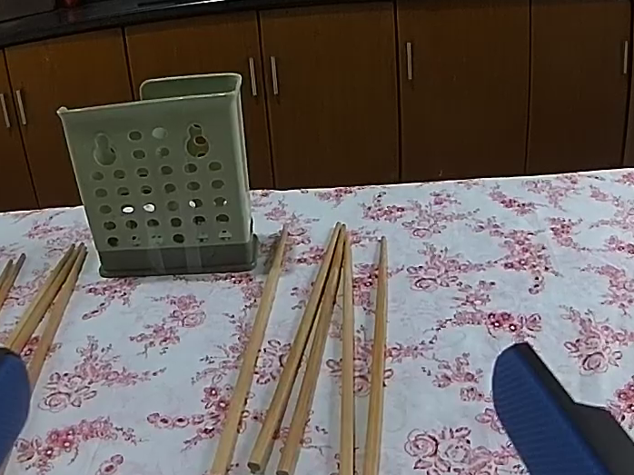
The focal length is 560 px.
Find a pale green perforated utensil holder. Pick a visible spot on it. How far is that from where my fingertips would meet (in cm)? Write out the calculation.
Where the fingertips would meet: pixel (268, 352), depth ~ 12.9 cm
Pale green perforated utensil holder: pixel (167, 179), depth ~ 40.5 cm
Ahead = object depth - fingertip depth = 40.5 - 12.9 = 27.6 cm
Right of the fingertips ~ -7.1 cm
Down from the fingertips ~ -5.0 cm
Total distance = sqrt(ahead**2 + right**2 + down**2) = sqrt(27.6**2 + (-7.1)**2 + (-5.0)**2) = 28.9 cm
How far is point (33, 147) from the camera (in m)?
1.62
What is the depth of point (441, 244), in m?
0.44
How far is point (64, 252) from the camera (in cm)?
48.3
